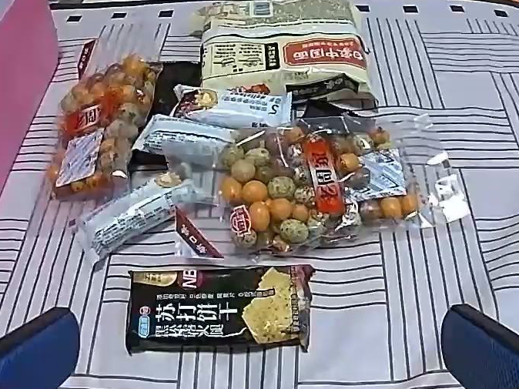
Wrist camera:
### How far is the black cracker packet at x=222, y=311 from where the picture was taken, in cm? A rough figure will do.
approximately 37 cm

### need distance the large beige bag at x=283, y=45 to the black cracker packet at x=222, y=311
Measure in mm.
approximately 244 mm

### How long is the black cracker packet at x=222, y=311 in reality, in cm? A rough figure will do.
approximately 12 cm

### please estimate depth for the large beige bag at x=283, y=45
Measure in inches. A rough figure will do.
approximately 19 in

